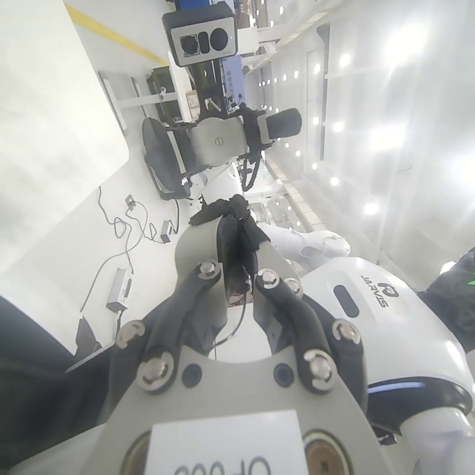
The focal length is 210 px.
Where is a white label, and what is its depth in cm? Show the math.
Pixel: (260, 445)
Edges: (150, 444), (302, 444)
Span in pixels = 302 - 150 = 152 px
Actual span ≈ 3.3 cm
Depth = focal length · actual span / span in pixels = 210 · 3.3 / 152 = 4.6 cm
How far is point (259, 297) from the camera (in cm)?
8.9
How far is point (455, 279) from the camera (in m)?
0.438
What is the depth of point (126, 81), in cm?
220.5
